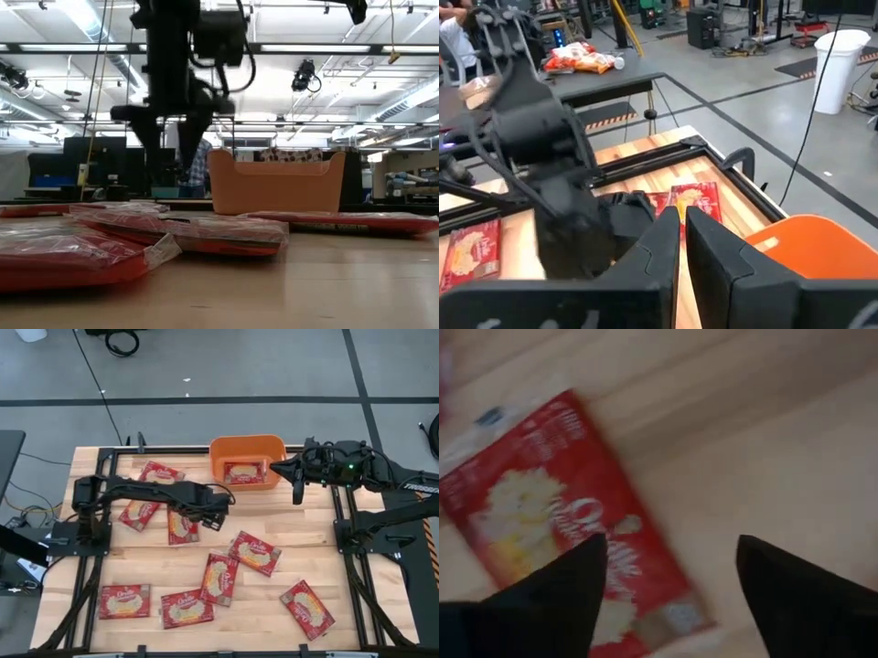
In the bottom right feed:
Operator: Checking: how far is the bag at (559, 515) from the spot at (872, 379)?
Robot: 19.1 centimeters
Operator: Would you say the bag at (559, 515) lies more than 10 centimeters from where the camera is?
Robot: Yes
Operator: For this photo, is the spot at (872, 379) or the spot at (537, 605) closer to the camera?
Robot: The spot at (537, 605)
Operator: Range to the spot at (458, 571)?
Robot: 18.2 centimeters
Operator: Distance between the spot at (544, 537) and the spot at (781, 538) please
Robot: 14.2 centimeters
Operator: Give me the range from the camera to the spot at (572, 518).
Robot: 17.1 centimeters
